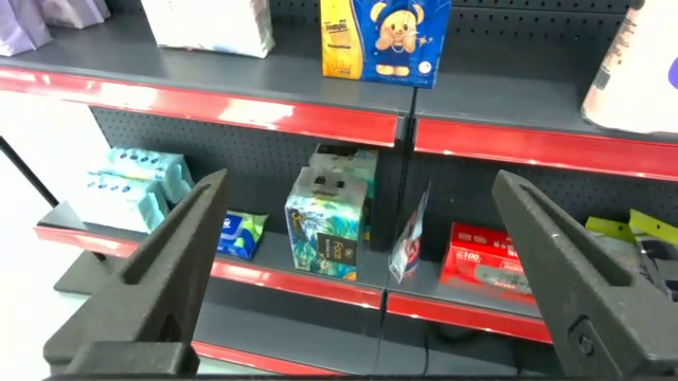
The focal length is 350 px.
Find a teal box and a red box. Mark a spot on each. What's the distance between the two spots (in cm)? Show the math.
Teal box: at (325, 200), depth ≈ 61.4 cm
Red box: at (481, 258), depth ≈ 64.1 cm
Gap in the image plane ≈ 30.5 cm
Depth gap = 64.1 − 61.4 = 2.7 cm
Total distance = √(gap in the image plane² + depth gap²) = √(30.5² + 2.7²) = 30.6 cm
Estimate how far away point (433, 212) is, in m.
0.88
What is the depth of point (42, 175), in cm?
117.0
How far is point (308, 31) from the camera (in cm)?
65.1
